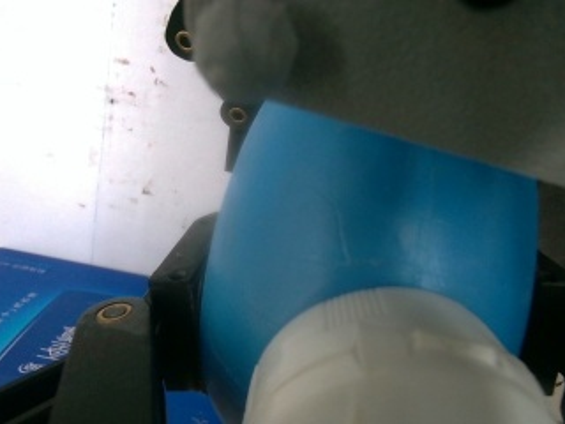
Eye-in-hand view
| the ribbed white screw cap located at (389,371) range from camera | 4.6 centimetres. |
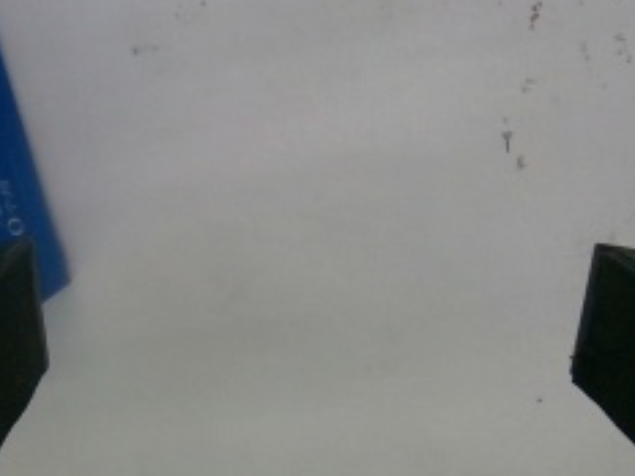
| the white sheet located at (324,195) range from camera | 23.6 centimetres. |
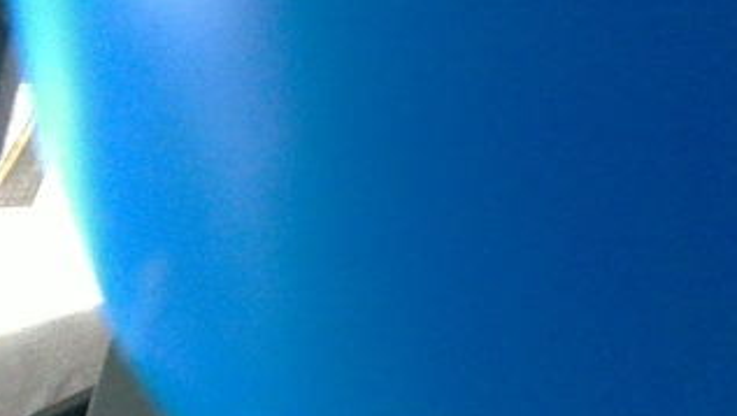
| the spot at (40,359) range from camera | 33.5 centimetres. |
